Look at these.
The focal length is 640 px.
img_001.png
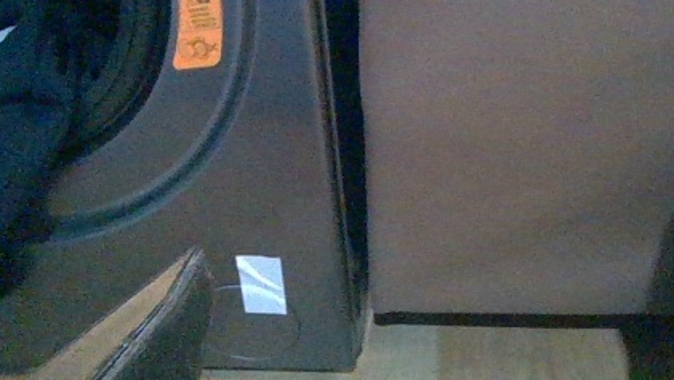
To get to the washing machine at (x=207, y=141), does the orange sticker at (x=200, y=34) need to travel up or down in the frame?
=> Down.
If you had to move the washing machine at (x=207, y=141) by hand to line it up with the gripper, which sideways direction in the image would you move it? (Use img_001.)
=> Right.
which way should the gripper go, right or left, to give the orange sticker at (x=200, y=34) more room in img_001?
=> Right.
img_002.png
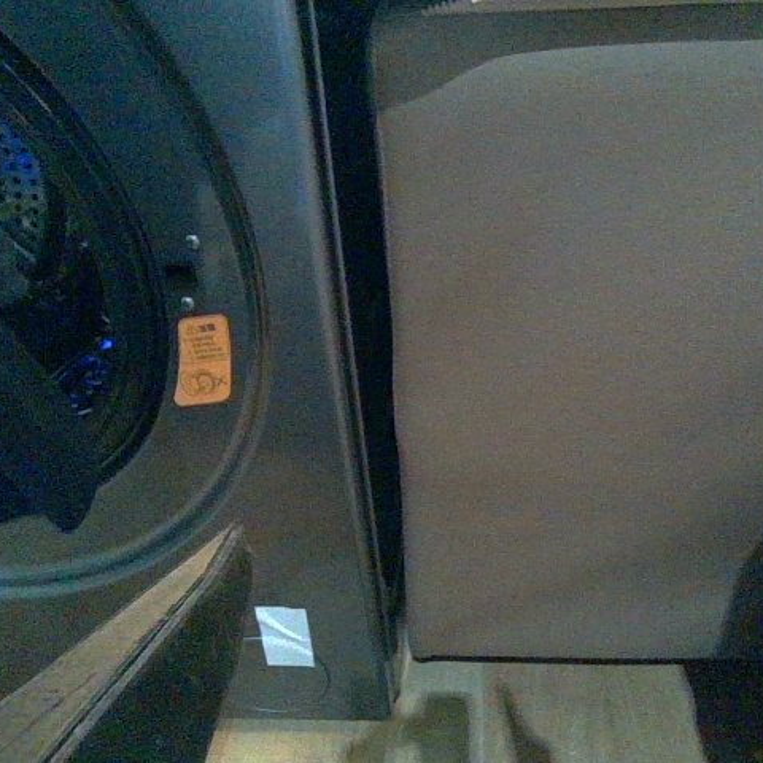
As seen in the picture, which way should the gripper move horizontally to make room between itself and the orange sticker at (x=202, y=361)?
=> Right.
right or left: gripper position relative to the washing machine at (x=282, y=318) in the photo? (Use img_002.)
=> Right.
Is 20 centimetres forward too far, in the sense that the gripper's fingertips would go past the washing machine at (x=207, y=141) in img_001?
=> No.
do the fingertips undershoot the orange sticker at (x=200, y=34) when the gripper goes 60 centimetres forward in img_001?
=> No.
